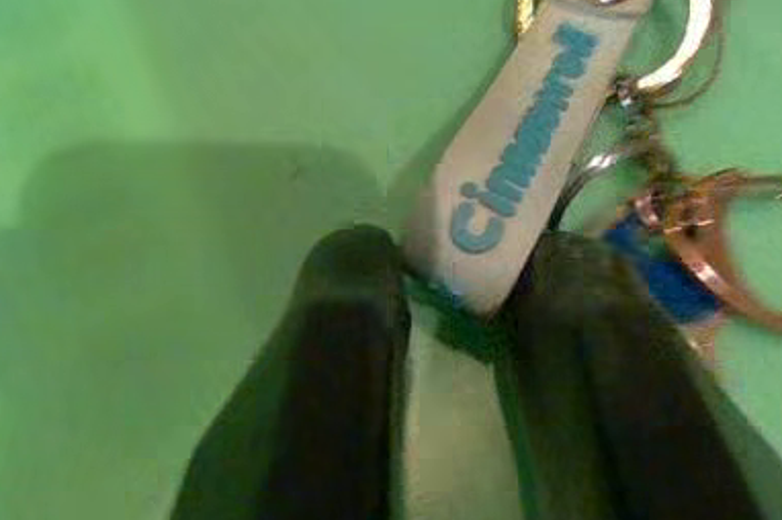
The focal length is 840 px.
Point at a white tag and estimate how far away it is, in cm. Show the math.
Pixel: (484, 207)
Endpoints: (496, 81), (588, 130)
Size in the image = sqrt((588 - 496)^2 + (130 - 81)^2) = 104 px
True size ≈ 1.3 cm
Depth = focal length * true size / size in the image = 840 * 1.3 / 104 = 10.5 cm
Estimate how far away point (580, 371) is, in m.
0.076
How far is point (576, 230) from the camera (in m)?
0.107
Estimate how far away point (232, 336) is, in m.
0.102
